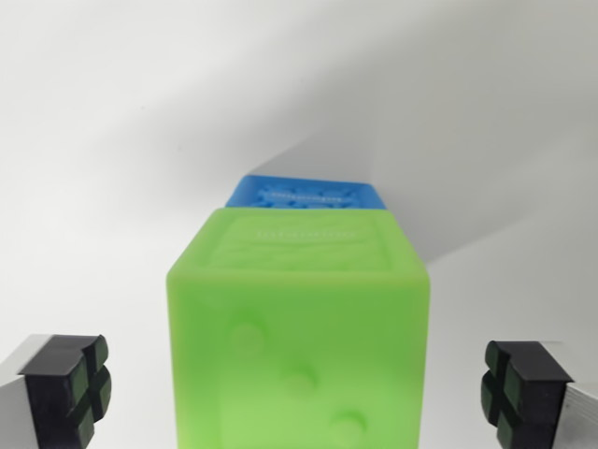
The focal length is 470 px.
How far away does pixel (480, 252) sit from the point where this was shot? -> About 20.3 cm.
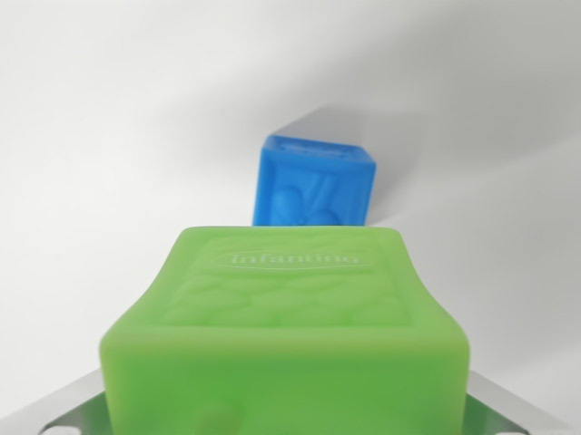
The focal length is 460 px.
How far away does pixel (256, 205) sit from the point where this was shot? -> About 21.9 cm.
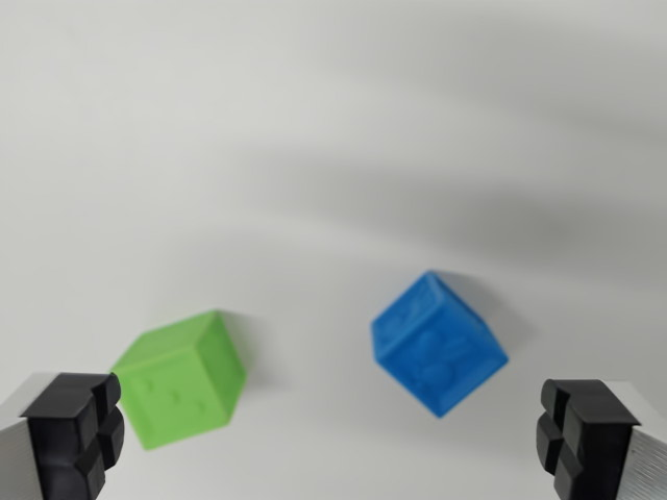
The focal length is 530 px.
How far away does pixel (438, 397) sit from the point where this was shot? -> About 30.3 cm.
